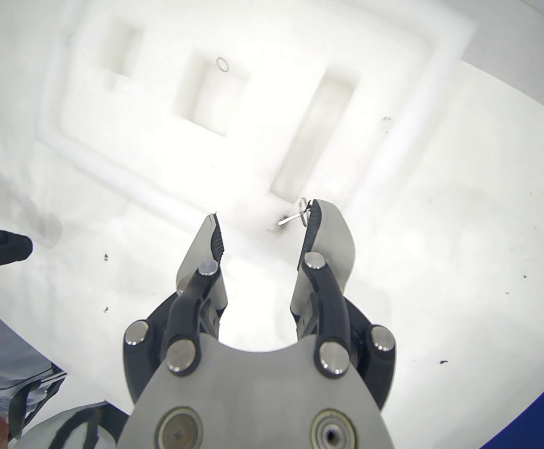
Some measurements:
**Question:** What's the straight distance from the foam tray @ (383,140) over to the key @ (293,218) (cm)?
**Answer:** About 8.2 centimeters.

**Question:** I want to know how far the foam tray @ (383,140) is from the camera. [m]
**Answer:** The depth is 0.131 meters.

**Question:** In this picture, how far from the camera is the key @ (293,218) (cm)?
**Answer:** 15.6 centimeters, roughly.

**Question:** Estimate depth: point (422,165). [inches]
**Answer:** 6.2 inches or so.

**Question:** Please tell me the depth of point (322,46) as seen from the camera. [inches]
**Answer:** I'd say 4.9 inches.

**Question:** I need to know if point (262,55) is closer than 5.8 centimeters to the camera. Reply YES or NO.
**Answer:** NO

